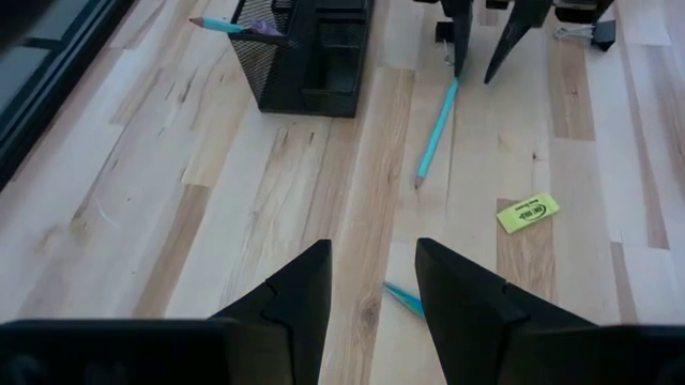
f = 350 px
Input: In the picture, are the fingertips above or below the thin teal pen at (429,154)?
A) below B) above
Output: A
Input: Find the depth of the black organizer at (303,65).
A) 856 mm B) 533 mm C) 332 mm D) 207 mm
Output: C
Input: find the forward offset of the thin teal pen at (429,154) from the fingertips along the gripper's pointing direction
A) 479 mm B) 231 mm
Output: B
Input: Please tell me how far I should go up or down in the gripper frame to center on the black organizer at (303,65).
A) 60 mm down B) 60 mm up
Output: B
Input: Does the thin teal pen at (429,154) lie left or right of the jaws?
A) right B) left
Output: A
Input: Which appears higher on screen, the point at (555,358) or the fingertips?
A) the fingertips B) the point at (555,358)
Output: A
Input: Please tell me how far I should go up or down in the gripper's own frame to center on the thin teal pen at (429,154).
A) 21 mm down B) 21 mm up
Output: A
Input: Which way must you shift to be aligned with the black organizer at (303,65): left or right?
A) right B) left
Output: B
